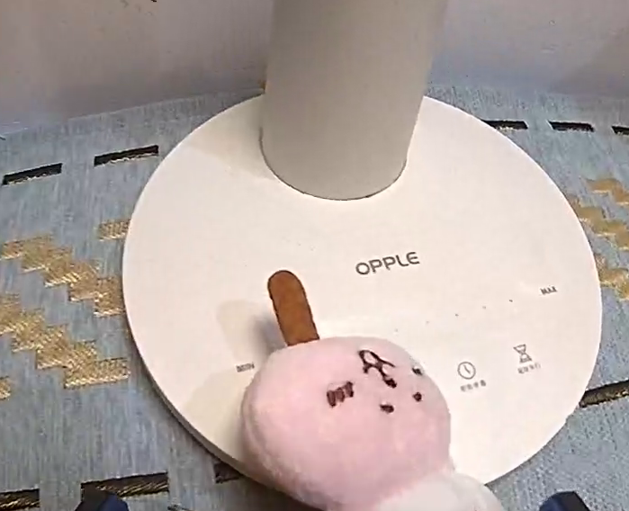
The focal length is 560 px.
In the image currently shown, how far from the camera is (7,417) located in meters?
0.148

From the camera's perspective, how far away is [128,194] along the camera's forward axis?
198 millimetres

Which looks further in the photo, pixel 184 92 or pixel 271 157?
pixel 184 92

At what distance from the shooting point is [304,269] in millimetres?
165

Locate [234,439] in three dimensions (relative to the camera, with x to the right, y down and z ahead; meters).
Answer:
(-0.021, 0.047, 0.135)

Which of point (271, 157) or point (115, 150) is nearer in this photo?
point (271, 157)

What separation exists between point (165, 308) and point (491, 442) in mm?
100

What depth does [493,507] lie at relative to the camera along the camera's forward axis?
105 mm

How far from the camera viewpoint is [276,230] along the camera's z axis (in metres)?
0.172

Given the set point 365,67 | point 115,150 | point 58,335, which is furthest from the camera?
point 115,150

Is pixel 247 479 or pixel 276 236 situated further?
pixel 276 236

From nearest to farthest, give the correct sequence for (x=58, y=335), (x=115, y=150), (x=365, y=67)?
(x=365, y=67) < (x=58, y=335) < (x=115, y=150)

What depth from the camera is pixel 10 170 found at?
20.1cm

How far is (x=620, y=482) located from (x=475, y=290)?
82mm

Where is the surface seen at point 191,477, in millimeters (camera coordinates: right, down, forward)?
(-35, 61, 144)

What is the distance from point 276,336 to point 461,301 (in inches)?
2.25

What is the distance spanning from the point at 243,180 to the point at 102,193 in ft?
0.189

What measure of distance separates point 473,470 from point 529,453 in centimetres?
1.8

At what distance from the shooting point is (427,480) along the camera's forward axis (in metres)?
0.104

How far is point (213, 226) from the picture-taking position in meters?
0.171

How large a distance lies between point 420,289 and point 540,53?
0.149m

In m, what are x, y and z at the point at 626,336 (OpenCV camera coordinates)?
(0.117, 0.027, 0.182)

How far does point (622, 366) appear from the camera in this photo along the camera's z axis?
175 millimetres
